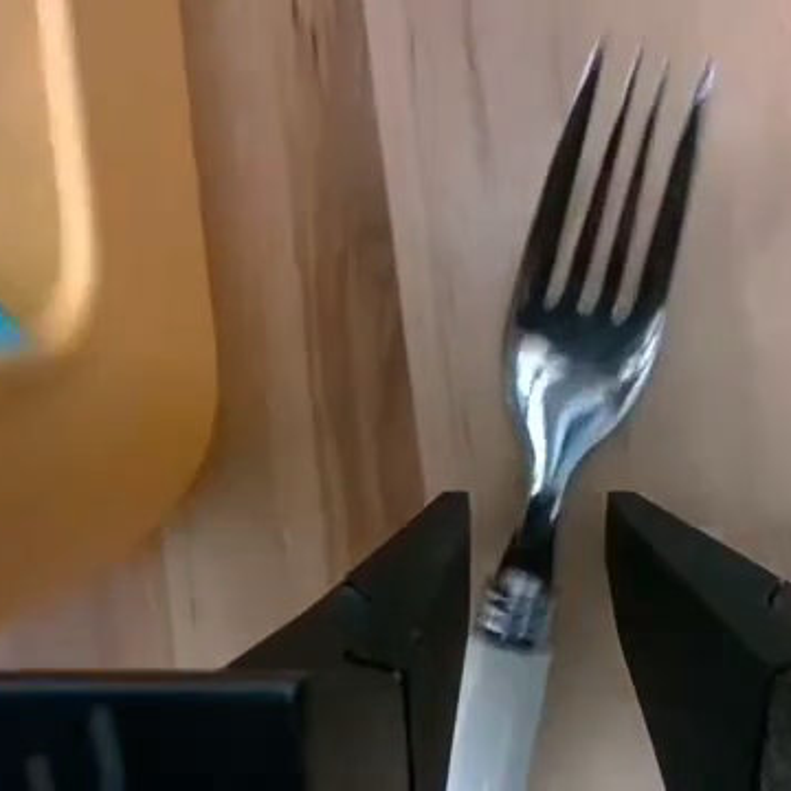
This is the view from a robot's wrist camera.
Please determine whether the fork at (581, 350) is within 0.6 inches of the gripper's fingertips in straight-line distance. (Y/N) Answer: N
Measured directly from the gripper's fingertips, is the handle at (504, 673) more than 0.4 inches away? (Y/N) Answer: Y
